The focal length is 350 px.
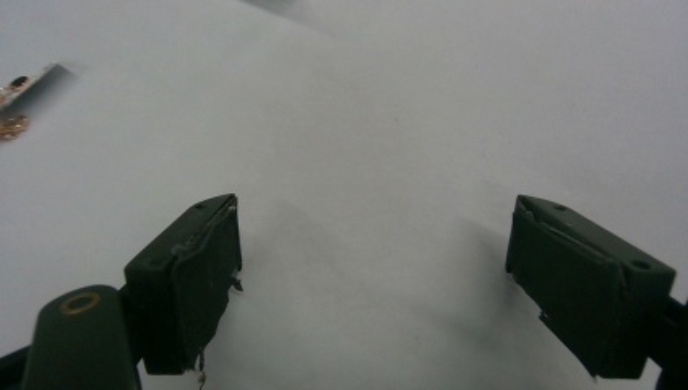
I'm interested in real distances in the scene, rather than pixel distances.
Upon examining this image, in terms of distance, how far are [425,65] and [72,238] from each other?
138mm

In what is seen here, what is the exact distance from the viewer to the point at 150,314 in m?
0.06

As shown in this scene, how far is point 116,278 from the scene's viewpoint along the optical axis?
10.4cm

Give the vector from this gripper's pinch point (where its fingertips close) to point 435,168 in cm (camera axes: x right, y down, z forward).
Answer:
(2.3, -1.6, 1.0)

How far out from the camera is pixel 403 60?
14.2 cm

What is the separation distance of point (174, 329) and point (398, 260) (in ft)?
0.22

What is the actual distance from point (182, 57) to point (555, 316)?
150 millimetres

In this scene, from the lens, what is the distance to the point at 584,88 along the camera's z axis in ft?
0.46

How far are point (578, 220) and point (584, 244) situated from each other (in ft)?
0.03

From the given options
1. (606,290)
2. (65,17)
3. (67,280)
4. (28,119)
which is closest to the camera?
(606,290)

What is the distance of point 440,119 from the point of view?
0.428ft

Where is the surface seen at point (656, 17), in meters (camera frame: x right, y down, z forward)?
(0.139, -0.079, 0.156)

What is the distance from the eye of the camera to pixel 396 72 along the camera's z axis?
139mm

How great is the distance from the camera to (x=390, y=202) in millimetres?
117

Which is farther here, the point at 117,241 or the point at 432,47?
the point at 432,47

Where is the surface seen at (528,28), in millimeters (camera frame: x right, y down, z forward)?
(80, -72, 151)

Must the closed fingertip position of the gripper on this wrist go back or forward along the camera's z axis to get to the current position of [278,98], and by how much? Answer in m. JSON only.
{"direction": "forward", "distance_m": 0.020}

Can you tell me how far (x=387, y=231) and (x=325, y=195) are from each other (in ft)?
0.08

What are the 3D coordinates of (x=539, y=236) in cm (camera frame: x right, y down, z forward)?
(4.3, 0.9, 7.8)

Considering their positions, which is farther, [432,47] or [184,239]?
[432,47]

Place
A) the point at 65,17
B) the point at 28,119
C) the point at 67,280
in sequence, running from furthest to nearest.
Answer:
the point at 65,17 → the point at 28,119 → the point at 67,280

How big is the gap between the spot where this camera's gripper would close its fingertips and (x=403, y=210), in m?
0.01

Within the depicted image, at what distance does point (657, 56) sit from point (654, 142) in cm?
4.5

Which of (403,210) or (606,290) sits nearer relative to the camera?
(606,290)

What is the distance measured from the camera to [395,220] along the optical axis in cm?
11.4

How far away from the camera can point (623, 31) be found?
5.98 inches

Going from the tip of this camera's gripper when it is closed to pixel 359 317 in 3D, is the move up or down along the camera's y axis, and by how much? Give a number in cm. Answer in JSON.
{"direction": "down", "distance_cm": 2.9}
